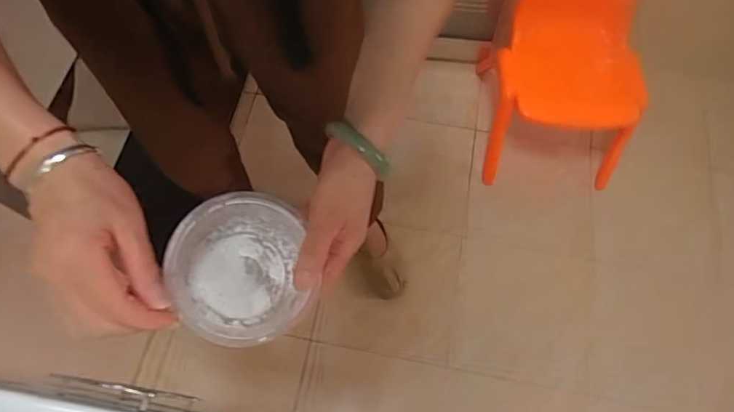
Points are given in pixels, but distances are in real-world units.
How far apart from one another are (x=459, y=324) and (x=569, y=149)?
0.541m

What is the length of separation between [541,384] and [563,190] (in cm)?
47.0

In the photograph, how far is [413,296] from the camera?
118.0 cm

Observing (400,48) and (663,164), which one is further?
(663,164)

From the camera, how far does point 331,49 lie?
0.654 m

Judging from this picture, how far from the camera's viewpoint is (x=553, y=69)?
109.8 centimetres

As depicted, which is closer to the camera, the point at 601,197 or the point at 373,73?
the point at 373,73

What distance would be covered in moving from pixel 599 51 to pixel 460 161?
413 millimetres

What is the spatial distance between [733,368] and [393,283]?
774 millimetres

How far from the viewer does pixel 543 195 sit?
129.0cm

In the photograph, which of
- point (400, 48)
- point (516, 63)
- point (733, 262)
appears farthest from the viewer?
point (733, 262)

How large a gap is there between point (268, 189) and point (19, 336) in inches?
29.20

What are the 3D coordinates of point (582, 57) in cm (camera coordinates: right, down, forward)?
(46.0, -31.8, 107.9)

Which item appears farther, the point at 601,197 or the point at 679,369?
the point at 601,197

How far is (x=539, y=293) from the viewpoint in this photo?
119.2cm

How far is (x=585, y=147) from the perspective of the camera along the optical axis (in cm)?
130.5

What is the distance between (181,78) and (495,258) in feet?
2.785

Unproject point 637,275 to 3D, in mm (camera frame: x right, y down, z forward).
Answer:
(633, 161, 1208)

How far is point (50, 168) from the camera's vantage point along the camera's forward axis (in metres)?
0.350

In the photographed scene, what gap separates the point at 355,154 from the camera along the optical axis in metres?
0.400

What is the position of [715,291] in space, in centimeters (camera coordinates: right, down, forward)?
(81.8, 20.0, 121.1)

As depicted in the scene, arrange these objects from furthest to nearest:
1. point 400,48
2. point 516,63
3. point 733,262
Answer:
1. point 733,262
2. point 516,63
3. point 400,48

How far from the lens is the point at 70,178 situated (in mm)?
343
